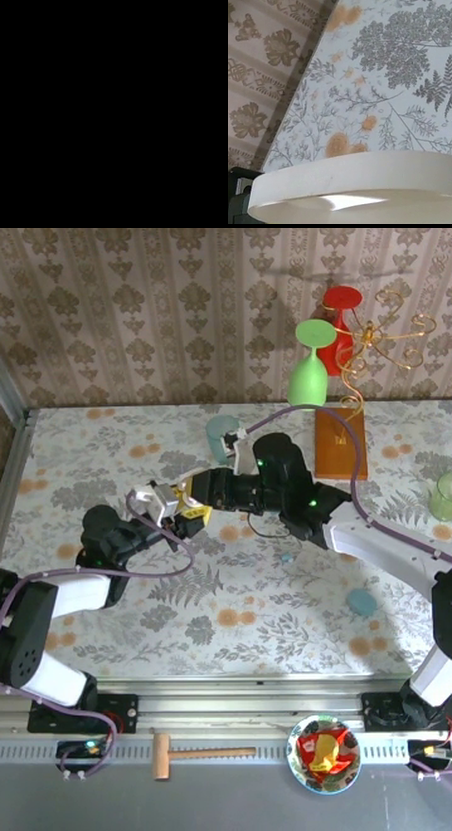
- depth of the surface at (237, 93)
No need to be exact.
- 621 mm.
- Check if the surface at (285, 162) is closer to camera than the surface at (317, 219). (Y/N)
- N.
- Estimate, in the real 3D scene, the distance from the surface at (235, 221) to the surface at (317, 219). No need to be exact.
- 47 mm.
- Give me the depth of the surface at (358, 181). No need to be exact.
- 72 mm.
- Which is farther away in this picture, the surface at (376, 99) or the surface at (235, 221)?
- The surface at (376, 99).
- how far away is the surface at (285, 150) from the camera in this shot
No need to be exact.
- 560 mm.
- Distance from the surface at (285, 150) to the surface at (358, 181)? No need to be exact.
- 498 mm.
